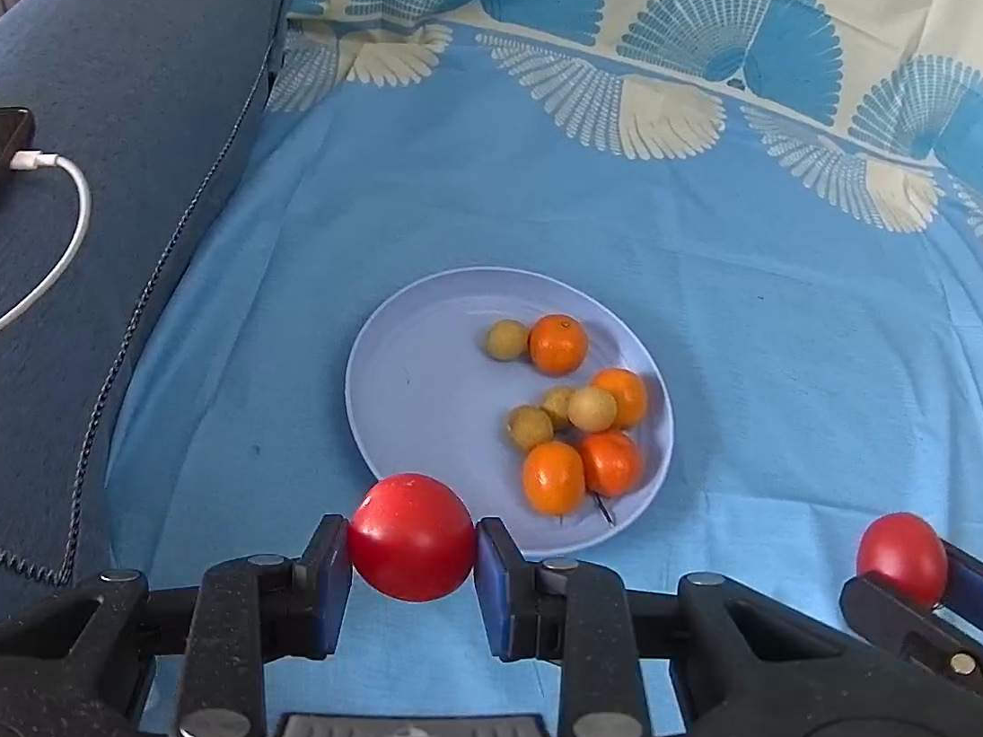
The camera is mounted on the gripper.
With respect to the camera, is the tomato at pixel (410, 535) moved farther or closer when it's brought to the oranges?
farther
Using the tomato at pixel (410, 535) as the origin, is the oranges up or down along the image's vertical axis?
up
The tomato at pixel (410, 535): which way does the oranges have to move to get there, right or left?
left
